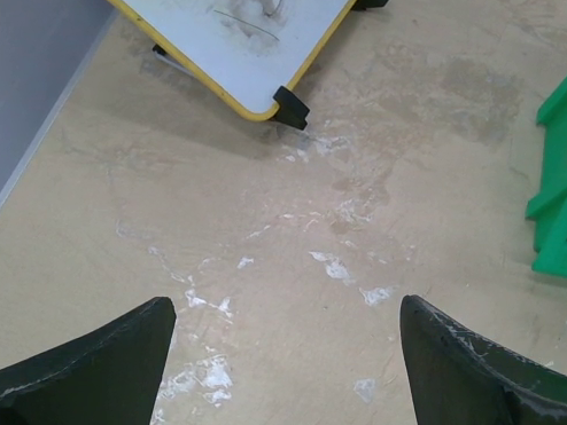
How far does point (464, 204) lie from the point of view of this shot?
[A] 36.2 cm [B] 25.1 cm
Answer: [A]
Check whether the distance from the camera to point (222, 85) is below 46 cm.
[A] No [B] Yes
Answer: [B]
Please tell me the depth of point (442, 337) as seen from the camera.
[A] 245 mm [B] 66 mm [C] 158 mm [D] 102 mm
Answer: [D]
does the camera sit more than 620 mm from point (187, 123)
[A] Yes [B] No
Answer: [B]
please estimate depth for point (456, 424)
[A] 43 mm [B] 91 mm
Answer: [B]
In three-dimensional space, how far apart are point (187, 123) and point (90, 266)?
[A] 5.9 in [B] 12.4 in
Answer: [A]
